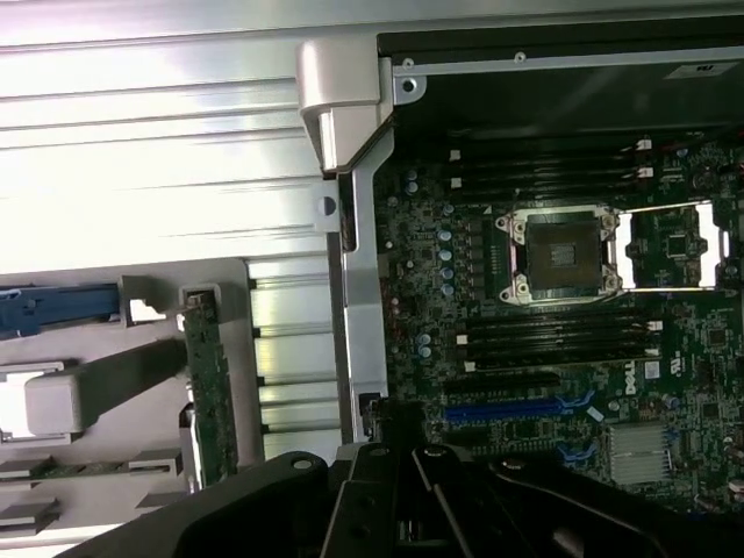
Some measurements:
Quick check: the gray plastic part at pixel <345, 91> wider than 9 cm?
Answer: no
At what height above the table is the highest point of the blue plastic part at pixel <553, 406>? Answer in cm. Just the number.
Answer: 2.6
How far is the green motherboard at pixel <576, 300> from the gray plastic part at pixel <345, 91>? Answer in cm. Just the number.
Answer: 24.9
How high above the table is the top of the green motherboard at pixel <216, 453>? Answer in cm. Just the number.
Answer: 7.9
